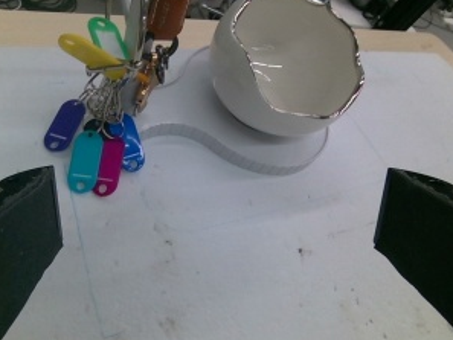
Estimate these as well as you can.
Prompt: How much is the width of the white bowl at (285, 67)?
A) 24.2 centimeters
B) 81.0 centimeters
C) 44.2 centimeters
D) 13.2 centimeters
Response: D)

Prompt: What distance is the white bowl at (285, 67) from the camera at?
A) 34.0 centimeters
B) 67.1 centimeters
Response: A)

